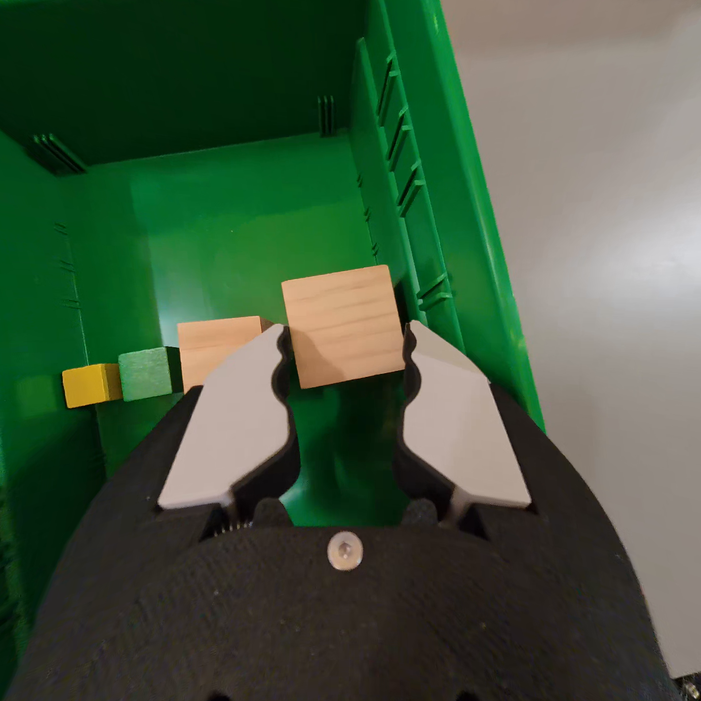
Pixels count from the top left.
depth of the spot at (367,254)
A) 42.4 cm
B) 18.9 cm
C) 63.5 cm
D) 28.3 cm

B

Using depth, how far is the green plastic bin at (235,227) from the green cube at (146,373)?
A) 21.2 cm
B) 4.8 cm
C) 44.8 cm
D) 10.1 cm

D

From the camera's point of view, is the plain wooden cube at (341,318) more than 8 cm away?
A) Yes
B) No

A

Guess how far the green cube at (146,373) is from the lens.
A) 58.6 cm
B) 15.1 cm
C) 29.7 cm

B

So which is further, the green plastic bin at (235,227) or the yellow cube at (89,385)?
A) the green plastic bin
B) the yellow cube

A

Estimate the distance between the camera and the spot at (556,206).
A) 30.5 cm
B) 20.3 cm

B

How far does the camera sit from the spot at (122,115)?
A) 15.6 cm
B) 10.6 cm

A

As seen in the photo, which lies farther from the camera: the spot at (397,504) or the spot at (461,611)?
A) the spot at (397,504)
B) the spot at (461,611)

A

